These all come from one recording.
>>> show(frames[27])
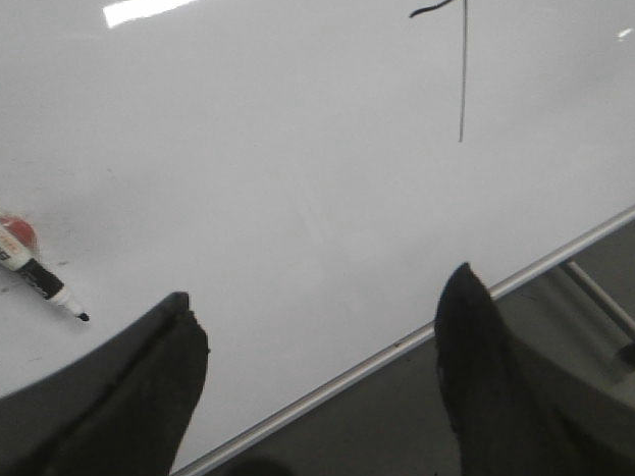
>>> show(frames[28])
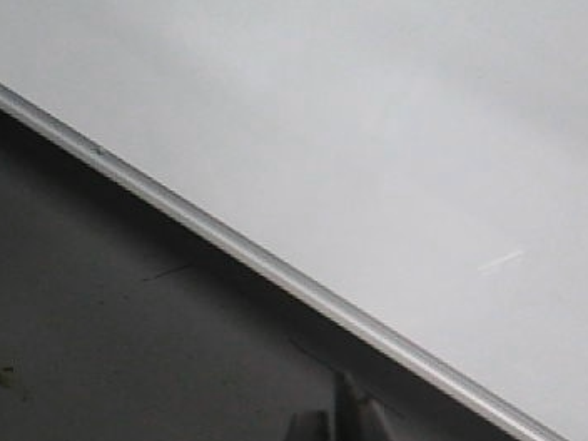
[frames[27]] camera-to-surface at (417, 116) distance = 41.5 cm
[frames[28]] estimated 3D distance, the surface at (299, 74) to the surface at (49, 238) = 95.5 cm
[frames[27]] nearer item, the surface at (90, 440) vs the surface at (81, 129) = the surface at (90, 440)
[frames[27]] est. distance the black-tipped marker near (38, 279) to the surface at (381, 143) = 26.7 cm
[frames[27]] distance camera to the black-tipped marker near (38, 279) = 31.6 cm
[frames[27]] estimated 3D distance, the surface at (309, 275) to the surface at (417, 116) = 16.2 cm
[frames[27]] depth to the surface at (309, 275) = 42.5 cm
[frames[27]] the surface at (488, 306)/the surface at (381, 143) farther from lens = the surface at (381, 143)
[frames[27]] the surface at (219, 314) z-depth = 40.4 cm
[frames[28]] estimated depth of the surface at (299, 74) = 46.5 cm
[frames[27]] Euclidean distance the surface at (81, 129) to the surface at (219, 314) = 17.2 cm
